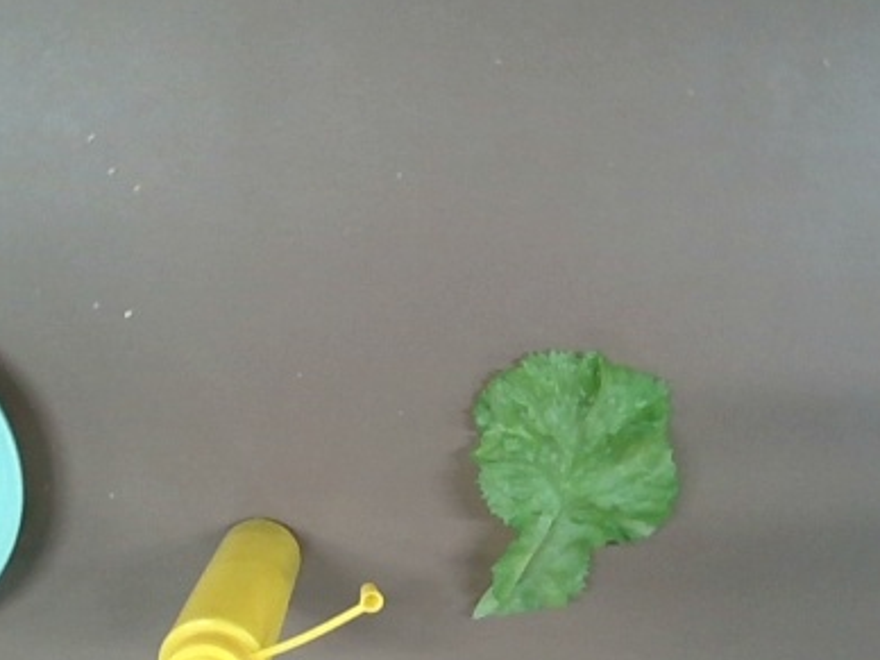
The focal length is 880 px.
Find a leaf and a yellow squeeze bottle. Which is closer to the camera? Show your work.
Leaf: at (577, 463), depth ≈ 49.4 cm
Yellow squeeze bottle: at (214, 656), depth ≈ 37.2 cm
Compare the depths: 37.2 < 49.4
Closer: yellow squeeze bottle
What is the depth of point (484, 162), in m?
0.469
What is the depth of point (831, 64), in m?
0.457
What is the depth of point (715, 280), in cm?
48.2
